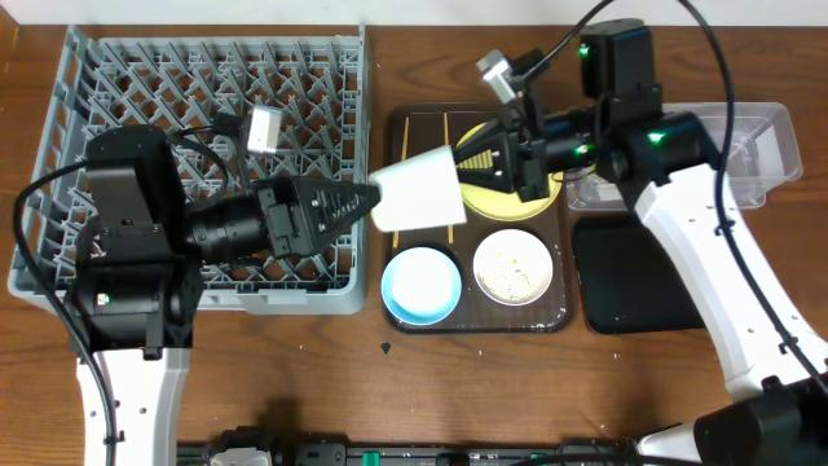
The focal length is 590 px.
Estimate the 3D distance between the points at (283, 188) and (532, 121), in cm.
25.0
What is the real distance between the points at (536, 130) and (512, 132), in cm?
2.3
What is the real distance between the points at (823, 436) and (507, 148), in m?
0.343
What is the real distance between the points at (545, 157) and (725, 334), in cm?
20.8
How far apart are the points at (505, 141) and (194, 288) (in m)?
0.305
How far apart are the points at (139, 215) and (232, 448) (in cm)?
35.5
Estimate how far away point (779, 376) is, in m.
0.409
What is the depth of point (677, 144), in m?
0.493
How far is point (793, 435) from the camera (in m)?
0.403
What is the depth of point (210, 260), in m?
0.502
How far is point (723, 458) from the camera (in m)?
0.458
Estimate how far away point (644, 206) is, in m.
0.499
